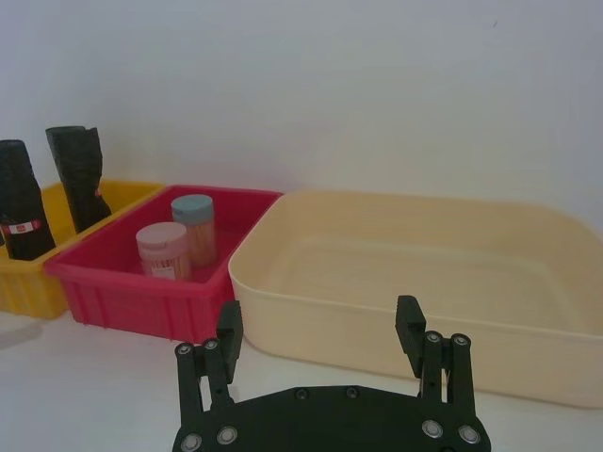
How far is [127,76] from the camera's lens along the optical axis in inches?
20.42

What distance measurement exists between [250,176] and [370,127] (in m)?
0.184

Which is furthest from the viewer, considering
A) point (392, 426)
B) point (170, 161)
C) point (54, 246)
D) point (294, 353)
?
point (170, 161)

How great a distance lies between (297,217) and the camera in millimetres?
507

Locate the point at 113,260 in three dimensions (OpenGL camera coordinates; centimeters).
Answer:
(-21.8, -3.9, -42.3)

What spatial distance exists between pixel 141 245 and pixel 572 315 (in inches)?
17.36

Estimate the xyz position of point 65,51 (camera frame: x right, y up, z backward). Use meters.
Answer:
(-0.337, 0.248, -0.519)

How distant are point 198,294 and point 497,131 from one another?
37.4cm

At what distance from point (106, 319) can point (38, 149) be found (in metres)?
0.404

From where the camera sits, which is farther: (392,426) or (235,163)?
(235,163)

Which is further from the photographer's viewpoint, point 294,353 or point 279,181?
point 279,181

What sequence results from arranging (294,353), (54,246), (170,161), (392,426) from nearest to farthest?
(392,426) → (294,353) → (54,246) → (170,161)

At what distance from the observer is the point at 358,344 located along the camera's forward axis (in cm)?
28.8

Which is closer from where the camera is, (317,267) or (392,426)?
(392,426)

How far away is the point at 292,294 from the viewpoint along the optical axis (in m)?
0.428

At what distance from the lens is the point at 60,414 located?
0.297 metres

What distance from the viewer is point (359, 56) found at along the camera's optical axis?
0.430m

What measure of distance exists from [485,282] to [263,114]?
0.349 meters

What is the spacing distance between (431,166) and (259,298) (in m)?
0.289

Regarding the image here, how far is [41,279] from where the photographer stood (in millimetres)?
363

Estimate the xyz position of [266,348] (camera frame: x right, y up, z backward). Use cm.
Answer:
(-3.3, -11.0, -33.2)

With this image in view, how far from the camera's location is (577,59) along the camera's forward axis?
379mm

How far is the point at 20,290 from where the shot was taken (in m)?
0.375
